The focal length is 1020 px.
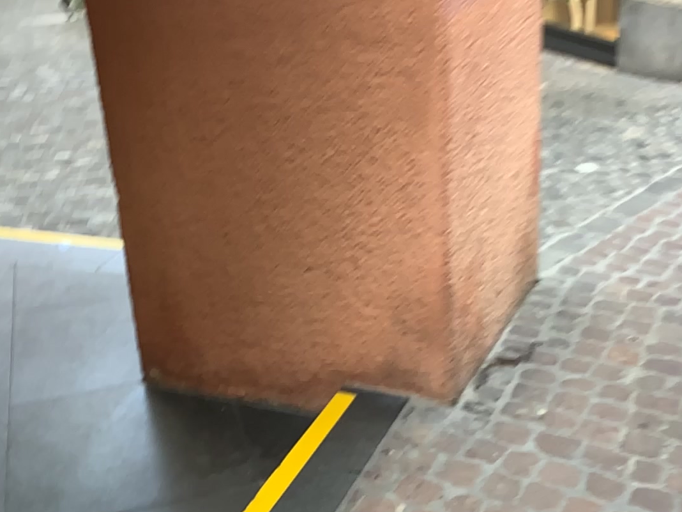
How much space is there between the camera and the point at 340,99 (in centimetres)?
244

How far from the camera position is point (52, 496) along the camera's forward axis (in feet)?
8.76

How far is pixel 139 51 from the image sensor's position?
261 centimetres

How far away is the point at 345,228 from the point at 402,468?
0.60 m

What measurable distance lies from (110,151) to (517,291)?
1.37m

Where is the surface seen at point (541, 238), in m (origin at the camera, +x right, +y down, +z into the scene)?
(0.76, -0.07, 3.86)

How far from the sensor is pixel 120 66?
2647 millimetres

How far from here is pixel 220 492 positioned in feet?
8.60

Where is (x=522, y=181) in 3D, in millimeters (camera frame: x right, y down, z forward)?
(589, -244, 3295)

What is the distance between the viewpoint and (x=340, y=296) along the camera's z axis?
2668mm

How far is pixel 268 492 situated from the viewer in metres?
2.40

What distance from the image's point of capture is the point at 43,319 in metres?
3.60

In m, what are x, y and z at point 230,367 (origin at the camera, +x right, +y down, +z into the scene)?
(-0.31, 0.31, 2.92)

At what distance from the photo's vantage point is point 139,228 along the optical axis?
284 cm

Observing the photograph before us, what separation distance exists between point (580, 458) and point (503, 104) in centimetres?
107
